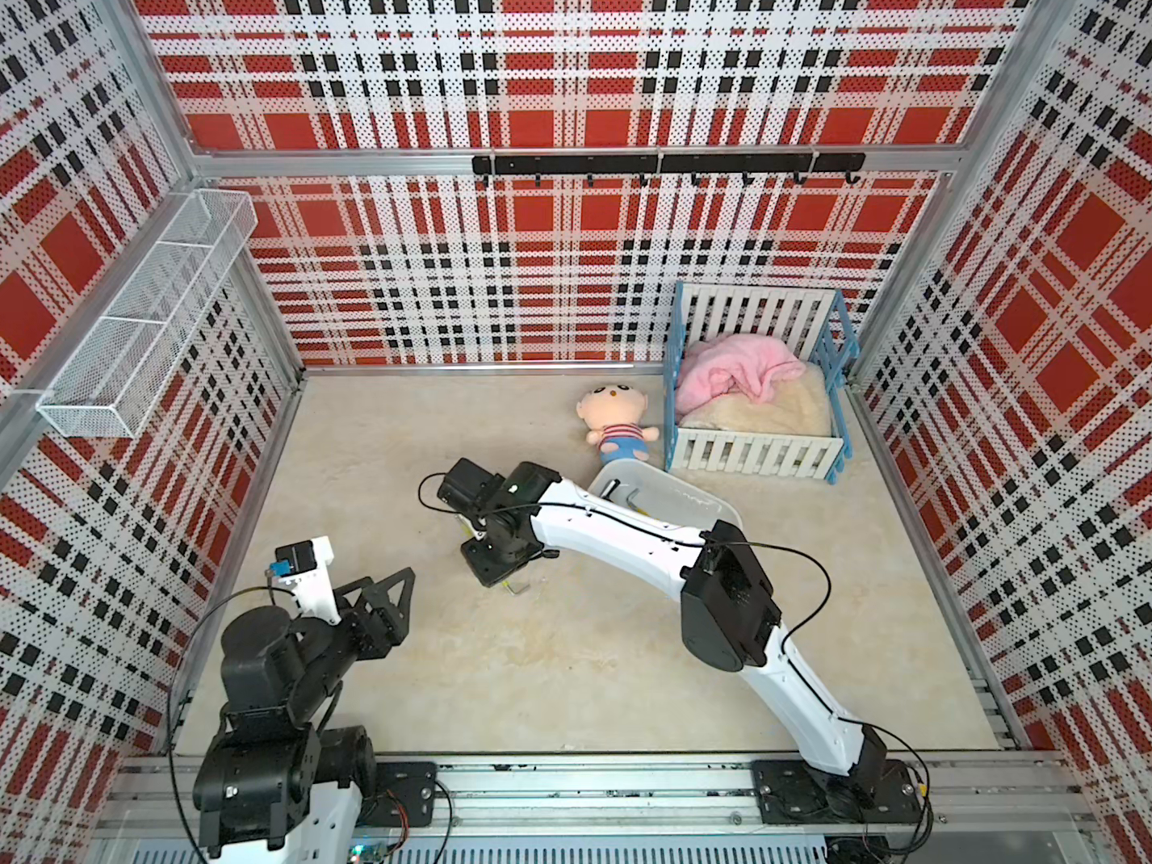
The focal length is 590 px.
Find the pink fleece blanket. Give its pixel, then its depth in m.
(714, 363), 1.019 m
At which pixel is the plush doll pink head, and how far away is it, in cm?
(612, 413), 106.8 cm
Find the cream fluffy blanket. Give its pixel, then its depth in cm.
(802, 407), 105.9 cm
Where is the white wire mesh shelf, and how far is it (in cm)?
(107, 387), 69.5 cm
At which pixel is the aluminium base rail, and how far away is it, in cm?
(446, 826), 72.2 cm
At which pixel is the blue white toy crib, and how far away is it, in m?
(756, 377), 1.015 m
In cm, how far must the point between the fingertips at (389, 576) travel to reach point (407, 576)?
4.0
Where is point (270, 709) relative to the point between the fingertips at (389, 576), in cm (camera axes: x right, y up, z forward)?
-4.4, -6.0, -20.7
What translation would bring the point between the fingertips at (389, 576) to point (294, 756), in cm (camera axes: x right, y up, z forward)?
-2.1, -9.5, -21.5
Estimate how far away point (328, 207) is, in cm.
99.6
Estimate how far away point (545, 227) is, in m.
1.04
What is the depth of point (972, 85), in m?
0.85
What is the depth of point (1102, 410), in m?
0.72
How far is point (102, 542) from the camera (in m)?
0.75
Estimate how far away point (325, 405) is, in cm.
119.3
